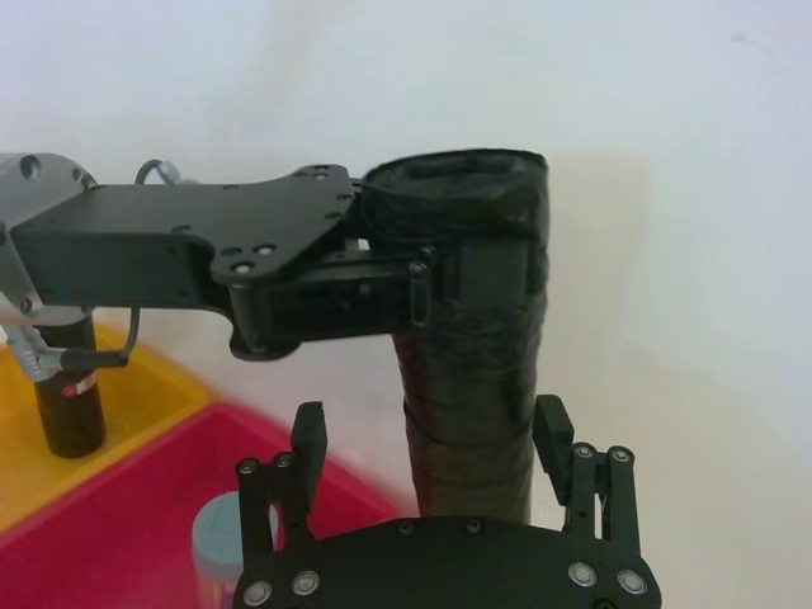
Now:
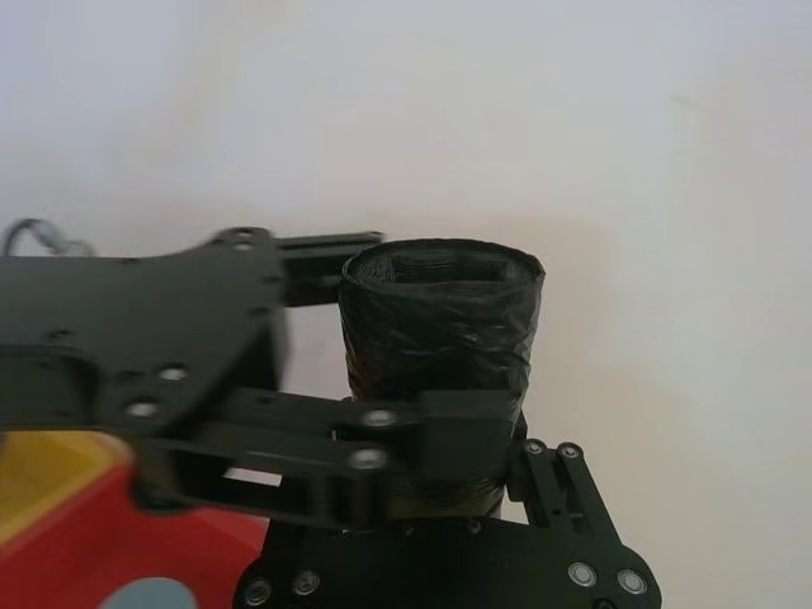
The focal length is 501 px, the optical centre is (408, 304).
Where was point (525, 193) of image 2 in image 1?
[579, 140]
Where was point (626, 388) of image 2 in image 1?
[679, 330]
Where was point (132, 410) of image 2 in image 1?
[236, 269]
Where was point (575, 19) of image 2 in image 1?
out of view
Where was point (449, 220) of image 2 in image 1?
hidden
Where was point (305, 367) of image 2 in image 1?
hidden
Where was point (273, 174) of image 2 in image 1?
[348, 135]
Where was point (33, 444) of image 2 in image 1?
[145, 384]
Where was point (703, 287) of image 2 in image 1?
[757, 224]
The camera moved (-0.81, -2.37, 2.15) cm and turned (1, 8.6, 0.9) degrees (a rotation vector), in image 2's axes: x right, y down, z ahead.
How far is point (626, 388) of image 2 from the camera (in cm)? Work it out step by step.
Same point in image 1: (679, 330)
Lens distortion: small
Corrected for the turn = (679, 330) rotated by (-1, -8.6, -0.9) degrees = (589, 333)
Shift in y = 333 - 388 = -55 px
Pixels from centre = 333 - 304 = 29 px
Depth = (focal length × move down - pixels from centre × move ahead) / shift = (501 × (-2.37) - 29 × 2.15) / (-55) = (-1187.37 - 62.35) / (-55) = -1249.72 / (-55) = 22.7 cm
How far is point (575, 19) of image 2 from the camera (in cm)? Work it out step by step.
Same point in image 1: out of view, so can't triangulate
Estimated depth ≈ 17.8 cm
